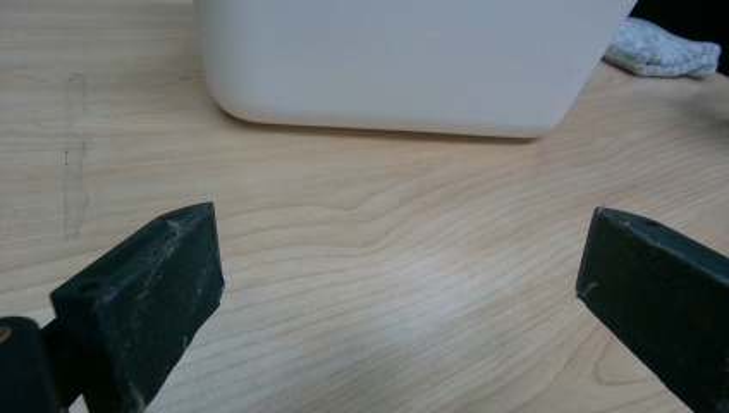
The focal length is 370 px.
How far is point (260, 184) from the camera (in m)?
0.195
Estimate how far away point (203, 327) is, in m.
0.135
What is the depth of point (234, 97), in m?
0.210
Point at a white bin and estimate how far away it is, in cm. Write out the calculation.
Position in the image: (446, 66)
Opposite edges: (205, 68), (592, 68)
Size in the image = 592 − 205 = 387 px
Actual size ≈ 22.5 cm
Distance = focal length × actual size / size in the image = 370 × 22.5 / 387 = 21.5 cm
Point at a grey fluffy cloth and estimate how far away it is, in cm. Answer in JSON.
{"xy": [649, 52], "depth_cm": 43.0}
